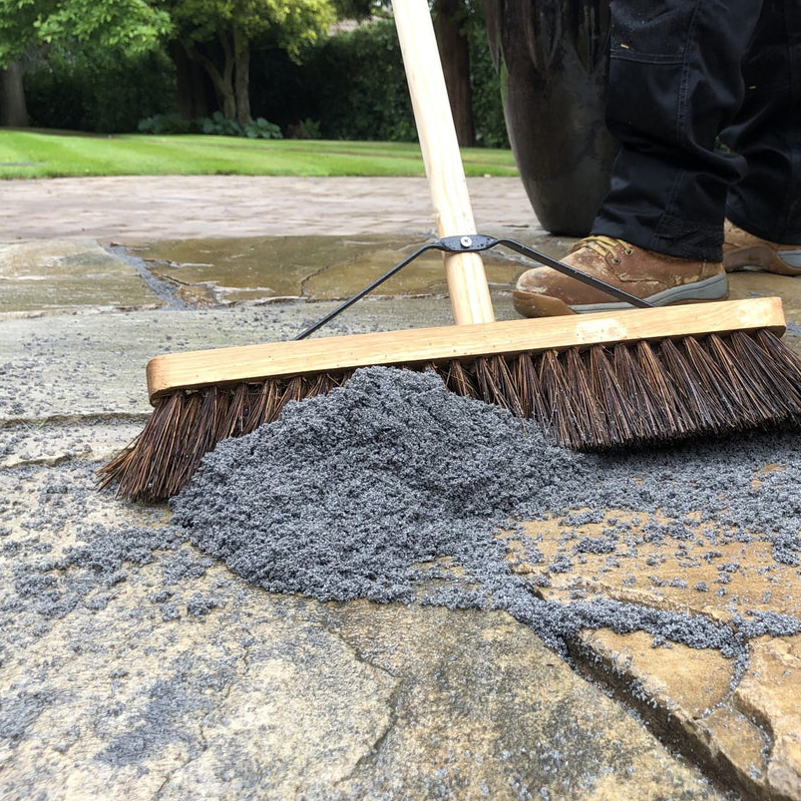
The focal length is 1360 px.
State how much farther from the camera the tan work boot at x=618, y=274 is than the metal broom bracket at x=479, y=245. Give it in metres. 0.344
Can you tell how far the wooden broom block is from the camera? Give it in metres. 1.187
I'd like the distance from the camera to the broom bristle at x=527, y=388. Give it in metres. 1.191
Is the spot at pixel x=97, y=694 less than 0.4 meters away from where the picture was taken? No.
How much distance lies between the broom bristle at x=527, y=388 and the metal broom bracket at x=479, y=245, point to point? Give it in metres. 0.209
What's the range from the camera to the spot at pixel x=665, y=211? Give it in metres. 1.665
The spot at pixel x=57, y=739 — depth? Give it in metres. 0.797
Estimate the camera's range to the spot at pixel x=97, y=575. Give it in metres. 0.963
